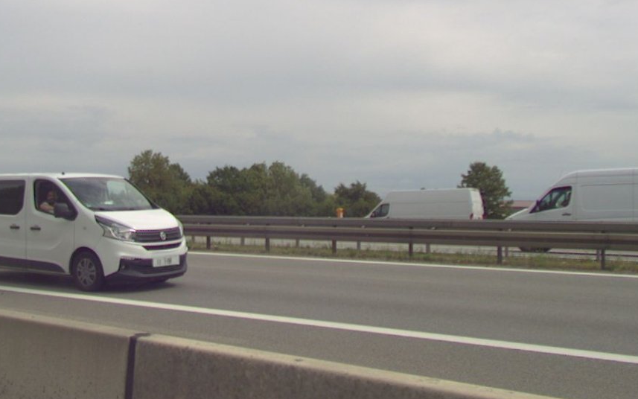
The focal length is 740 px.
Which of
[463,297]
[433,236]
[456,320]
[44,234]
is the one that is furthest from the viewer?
[433,236]

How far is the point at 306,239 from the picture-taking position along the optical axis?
18.8m

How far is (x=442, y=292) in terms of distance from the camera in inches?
477

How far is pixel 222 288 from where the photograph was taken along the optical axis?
12.3m

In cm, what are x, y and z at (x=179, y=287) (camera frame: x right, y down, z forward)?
(-235, 145, 1229)

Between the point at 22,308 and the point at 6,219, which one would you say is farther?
the point at 6,219

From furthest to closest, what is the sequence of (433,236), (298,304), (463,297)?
(433,236) > (463,297) > (298,304)

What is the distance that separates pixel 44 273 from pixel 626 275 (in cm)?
1070

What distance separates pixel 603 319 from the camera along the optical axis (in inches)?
369

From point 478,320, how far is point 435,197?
30316 millimetres

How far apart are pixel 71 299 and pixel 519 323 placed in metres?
6.16

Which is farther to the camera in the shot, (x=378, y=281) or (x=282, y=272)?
(x=282, y=272)

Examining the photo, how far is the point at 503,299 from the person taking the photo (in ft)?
36.7

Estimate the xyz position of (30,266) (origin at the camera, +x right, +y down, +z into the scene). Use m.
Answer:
(-4.89, 1.12, 12.04)

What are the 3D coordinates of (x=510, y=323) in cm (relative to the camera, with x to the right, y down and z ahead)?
(219, 141, 921)

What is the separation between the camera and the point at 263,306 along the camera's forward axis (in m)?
10.2

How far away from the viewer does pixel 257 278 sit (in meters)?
13.9

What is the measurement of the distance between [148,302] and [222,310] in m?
1.29

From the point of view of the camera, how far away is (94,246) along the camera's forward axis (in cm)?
1290

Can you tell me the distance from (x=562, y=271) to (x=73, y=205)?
9.63m

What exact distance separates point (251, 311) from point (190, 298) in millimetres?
1548

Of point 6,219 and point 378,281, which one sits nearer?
point 6,219

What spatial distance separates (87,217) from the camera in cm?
1306
